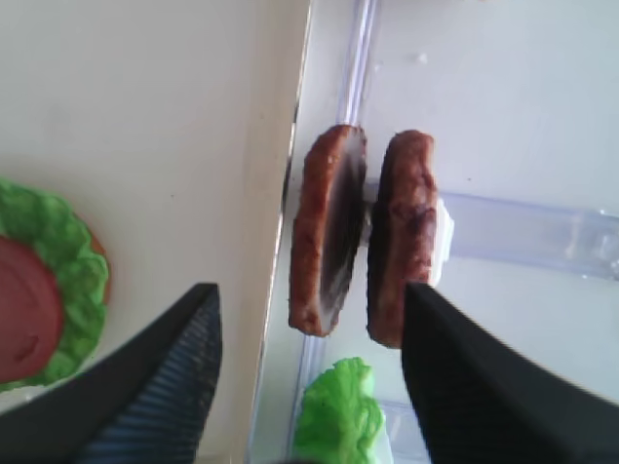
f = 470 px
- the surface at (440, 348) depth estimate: 3.7 in
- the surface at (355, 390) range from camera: 9.4 in
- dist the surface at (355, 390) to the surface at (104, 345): 5.7 in
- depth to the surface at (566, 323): 10.3 in
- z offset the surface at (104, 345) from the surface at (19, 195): 1.4 in
